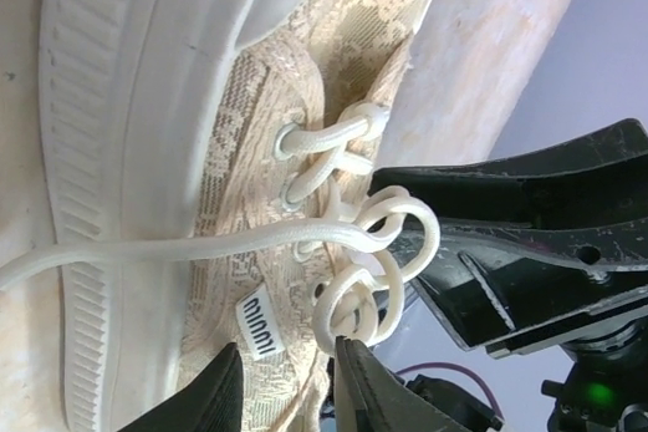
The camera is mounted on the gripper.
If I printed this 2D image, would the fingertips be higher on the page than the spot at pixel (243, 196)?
no
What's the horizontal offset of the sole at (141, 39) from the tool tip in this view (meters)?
0.029 to the left
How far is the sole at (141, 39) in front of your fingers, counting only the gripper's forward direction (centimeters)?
1.7
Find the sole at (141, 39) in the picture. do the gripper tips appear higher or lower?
lower
